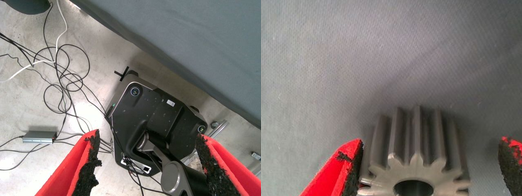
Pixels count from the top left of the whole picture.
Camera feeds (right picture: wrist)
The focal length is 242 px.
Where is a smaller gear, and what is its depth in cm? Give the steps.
Location: (417, 175)
Endpoints: (364, 151), (468, 172)
Span in pixels = sqrt((468 - 364)^2 + (172 - 151)^2) = 106 px
Actual span: about 3.7 cm
Distance from the camera = focal length * actual span / span in pixels = 242 * 3.7 / 106 = 8.4 cm
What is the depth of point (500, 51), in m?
0.082
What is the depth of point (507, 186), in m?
0.086
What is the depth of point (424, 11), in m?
0.077
